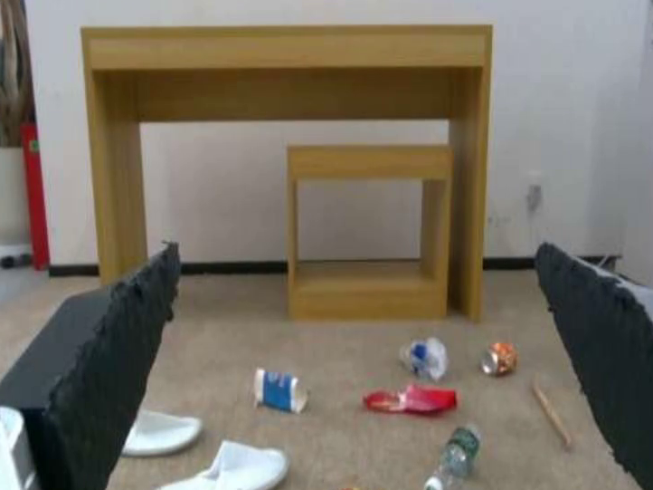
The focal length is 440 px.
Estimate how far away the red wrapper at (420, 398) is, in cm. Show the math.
True span ≈ 22.6 cm
Endpoints: (364, 398), (457, 398)
Span in the image = 457 − 364 = 93 px
Depth = focal length × true span ÷ span in the image = 440 × 22.6 ÷ 93 = 106.9 cm
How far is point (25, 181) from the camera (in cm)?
222.7
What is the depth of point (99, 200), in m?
1.511
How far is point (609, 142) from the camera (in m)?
2.145
